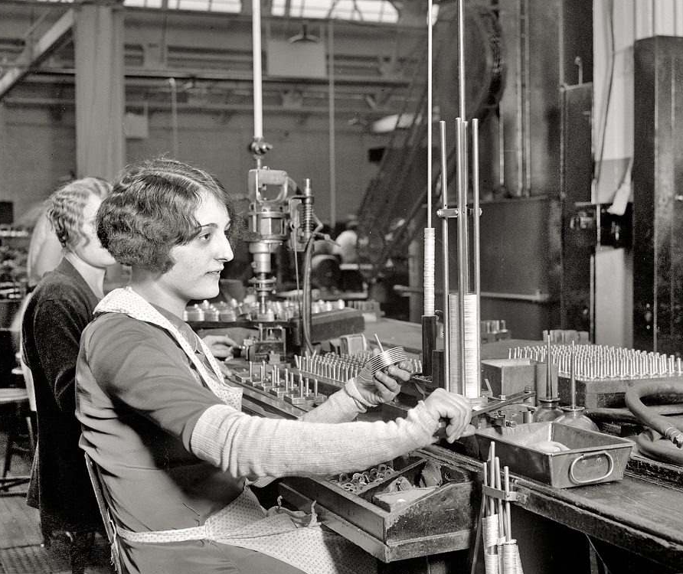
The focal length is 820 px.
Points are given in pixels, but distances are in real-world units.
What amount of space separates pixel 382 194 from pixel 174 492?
498 cm

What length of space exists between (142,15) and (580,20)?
27.5 ft

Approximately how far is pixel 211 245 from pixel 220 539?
0.58m

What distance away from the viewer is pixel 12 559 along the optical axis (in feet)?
11.2

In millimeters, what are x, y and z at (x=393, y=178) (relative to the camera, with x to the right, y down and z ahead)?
(398, -822, 6198)

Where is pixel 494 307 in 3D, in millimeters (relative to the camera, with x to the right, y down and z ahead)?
(880, 117, 4707)

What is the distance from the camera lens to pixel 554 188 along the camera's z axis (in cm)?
432

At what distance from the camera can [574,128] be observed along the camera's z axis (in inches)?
170

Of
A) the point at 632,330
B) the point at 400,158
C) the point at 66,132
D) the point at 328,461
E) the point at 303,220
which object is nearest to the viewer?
the point at 328,461

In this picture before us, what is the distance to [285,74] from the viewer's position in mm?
11163

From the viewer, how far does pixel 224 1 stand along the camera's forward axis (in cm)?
1101

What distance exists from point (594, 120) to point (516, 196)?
60 cm

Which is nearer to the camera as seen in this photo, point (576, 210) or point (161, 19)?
point (576, 210)

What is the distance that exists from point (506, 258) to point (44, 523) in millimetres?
2934

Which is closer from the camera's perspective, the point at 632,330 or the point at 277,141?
the point at 632,330

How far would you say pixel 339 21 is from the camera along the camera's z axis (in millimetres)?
10756

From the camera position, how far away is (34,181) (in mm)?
14650

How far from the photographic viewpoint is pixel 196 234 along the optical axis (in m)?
1.61

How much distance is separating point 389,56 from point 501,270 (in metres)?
8.56

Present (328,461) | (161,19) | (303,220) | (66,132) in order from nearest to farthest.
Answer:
(328,461)
(303,220)
(161,19)
(66,132)

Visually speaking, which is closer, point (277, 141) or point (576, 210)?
point (576, 210)

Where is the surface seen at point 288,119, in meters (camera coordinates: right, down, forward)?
(-0.97, -3.06, 14.92)

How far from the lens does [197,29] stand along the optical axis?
1168 centimetres
